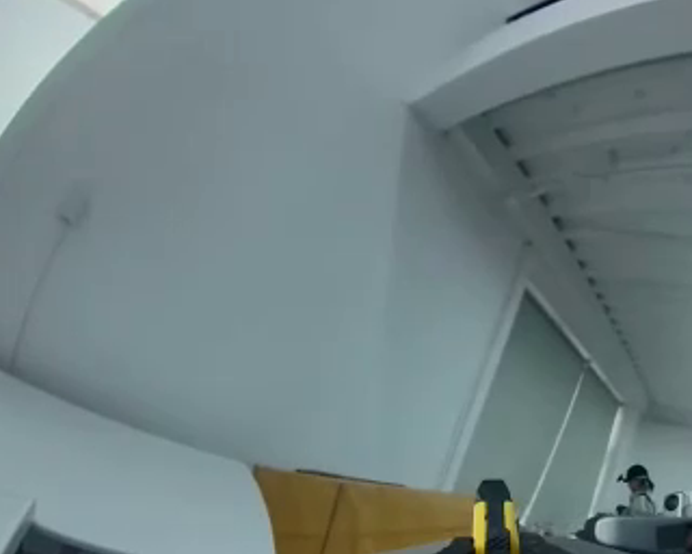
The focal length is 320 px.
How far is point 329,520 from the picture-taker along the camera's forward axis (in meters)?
1.159

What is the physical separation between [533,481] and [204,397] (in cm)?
270.5

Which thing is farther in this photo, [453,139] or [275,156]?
[453,139]

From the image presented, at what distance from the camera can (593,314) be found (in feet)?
7.146

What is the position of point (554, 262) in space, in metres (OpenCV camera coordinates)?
(1.368, -0.166, 1.943)

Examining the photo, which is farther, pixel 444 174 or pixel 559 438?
pixel 559 438

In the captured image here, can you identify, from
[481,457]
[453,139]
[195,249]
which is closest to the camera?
[195,249]

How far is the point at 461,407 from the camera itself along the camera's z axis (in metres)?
1.666

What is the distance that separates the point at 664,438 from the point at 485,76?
4.895 meters

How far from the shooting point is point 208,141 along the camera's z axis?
123.5cm

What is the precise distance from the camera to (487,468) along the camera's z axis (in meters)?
1.939

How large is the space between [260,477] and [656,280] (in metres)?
2.677

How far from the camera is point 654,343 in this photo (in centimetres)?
211.0

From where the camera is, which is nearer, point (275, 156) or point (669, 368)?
point (275, 156)

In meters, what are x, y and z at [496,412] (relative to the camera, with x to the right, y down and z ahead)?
(1.033, 0.948, 2.014)

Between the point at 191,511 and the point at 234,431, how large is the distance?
594 millimetres

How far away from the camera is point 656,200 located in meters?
1.302

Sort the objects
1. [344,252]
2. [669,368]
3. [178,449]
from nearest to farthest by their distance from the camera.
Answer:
[178,449], [344,252], [669,368]

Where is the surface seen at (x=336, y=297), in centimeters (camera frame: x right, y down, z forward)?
(-4.1, 8.2, 140.4)

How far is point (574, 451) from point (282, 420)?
3.134m

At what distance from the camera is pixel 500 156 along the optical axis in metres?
1.720

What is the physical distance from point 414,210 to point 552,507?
321.9 centimetres

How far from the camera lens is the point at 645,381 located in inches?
105.78
